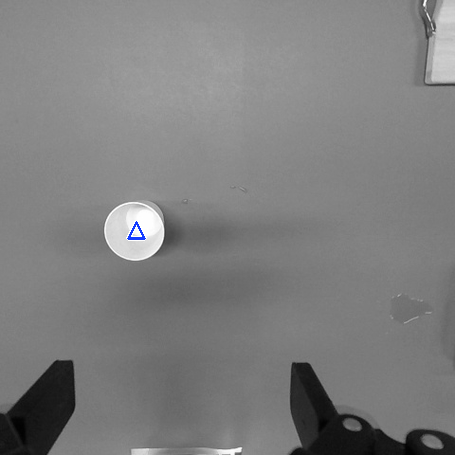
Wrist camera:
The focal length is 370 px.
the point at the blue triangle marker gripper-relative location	Left 0.098 m / up 0.029 m / forward 0.389 m
